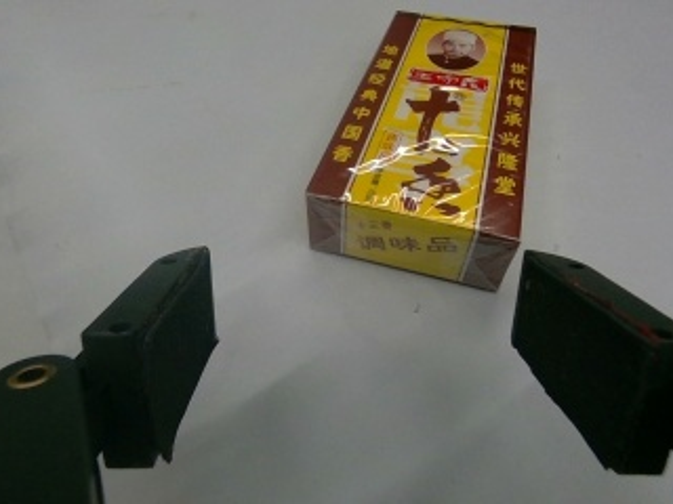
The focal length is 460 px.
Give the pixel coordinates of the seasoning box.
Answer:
(425, 148)

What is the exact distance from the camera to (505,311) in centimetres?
20.0

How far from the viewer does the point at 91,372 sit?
0.066m

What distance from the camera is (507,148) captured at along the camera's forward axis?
0.676ft

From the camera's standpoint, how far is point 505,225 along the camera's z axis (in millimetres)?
181

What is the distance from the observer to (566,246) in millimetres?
224

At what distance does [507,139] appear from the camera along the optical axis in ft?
0.686

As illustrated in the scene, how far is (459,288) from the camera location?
20.6cm
